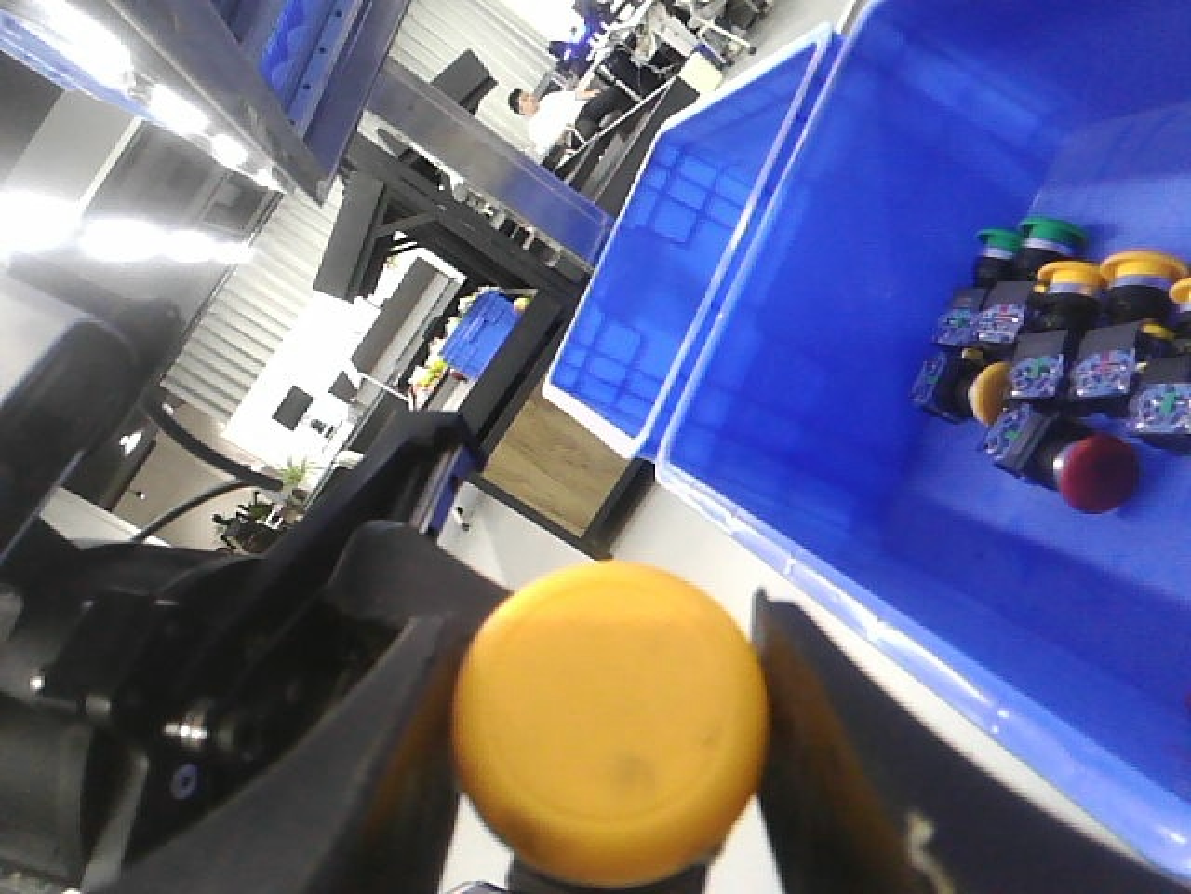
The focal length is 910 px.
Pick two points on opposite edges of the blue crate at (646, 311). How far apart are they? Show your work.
True size ≈ 31.2 cm
Edge pixels: (594, 430), (758, 71)
Size in the image = √((758 − 594)² + (430 − 71)²) = 395 px
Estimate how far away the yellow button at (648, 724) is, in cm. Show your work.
True size ≈ 3.5 cm
Edge pixels: (454, 724), (767, 724)
Size in the image = 767 − 454 = 313 px
Depth = focal length × true size / size in the image = 910 × 3.5 / 313 = 10.2 cm
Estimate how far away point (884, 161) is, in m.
0.573
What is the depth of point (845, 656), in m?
0.097
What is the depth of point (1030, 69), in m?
0.544
